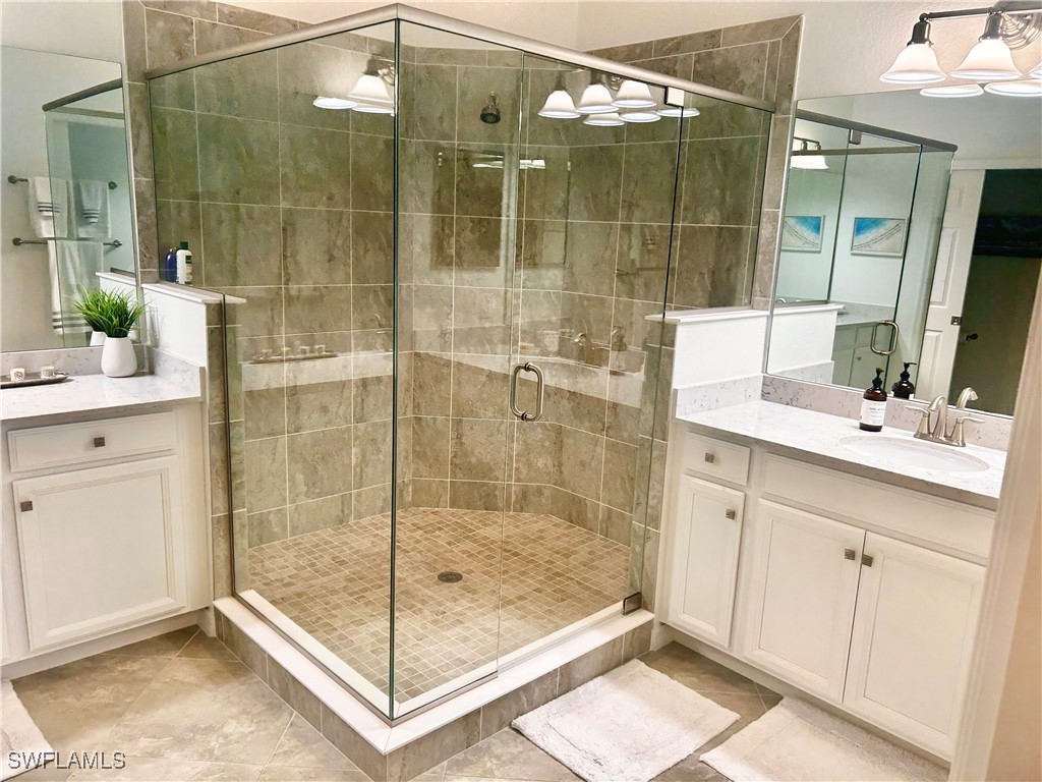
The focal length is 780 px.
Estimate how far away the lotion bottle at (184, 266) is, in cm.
299.5
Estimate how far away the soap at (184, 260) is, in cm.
299.5
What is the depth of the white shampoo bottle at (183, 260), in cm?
299.5
